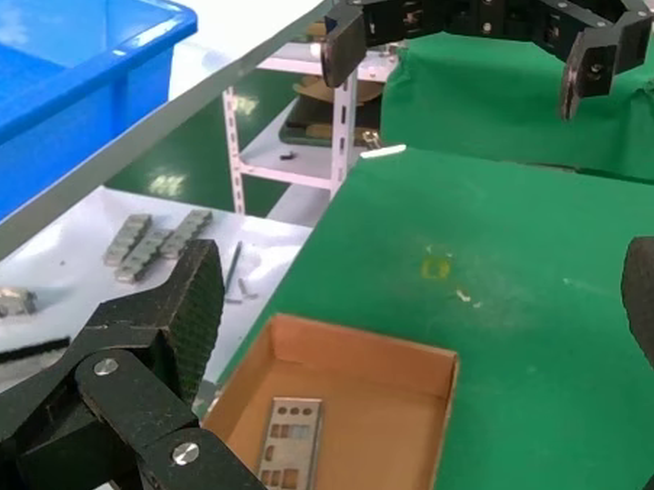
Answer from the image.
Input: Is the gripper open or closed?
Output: Open
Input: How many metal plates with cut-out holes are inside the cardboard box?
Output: One
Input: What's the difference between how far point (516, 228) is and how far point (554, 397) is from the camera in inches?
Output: 8.6
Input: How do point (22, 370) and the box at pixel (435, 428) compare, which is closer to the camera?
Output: box at pixel (435, 428)
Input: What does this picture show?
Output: A robot gripper's black fingers are over a green work surface with an open cardboard box holding a metal plate, with a blue bin, a white surface with metal parts and a white shelf nearby.
